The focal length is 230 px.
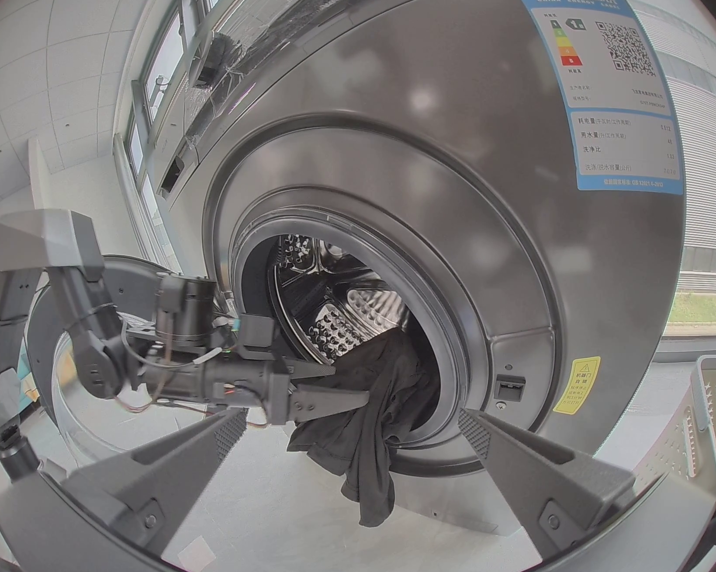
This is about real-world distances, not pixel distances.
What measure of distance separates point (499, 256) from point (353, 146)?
0.11 metres

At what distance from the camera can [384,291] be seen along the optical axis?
1.796 feet

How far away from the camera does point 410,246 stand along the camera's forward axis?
143 millimetres

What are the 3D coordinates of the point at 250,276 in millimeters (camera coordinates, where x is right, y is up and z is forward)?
(-145, 13, 289)

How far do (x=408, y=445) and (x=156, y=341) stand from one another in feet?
0.99

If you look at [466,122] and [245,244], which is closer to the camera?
[466,122]

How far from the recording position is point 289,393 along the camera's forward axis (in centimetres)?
18.1

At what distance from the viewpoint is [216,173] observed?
202 millimetres

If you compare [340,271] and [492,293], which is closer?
[492,293]

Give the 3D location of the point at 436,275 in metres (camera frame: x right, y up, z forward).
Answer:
(0.050, 0.007, 0.143)

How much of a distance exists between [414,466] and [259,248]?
358mm

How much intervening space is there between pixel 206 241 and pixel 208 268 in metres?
0.06

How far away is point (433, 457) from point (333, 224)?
288mm

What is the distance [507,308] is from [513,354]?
36 mm

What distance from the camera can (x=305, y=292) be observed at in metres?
0.54

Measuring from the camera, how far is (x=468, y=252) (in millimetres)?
124

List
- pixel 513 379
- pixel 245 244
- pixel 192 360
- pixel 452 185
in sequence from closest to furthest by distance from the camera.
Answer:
1. pixel 452 185
2. pixel 513 379
3. pixel 192 360
4. pixel 245 244

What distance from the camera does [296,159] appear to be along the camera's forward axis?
0.507 feet

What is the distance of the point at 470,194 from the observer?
0.11 metres

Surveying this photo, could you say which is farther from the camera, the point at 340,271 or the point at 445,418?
the point at 340,271

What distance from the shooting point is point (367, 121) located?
4.49 inches

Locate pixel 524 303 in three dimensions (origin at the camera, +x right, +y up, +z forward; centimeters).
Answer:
(9.7, -0.9, 11.4)

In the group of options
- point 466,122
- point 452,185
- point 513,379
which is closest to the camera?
point 466,122
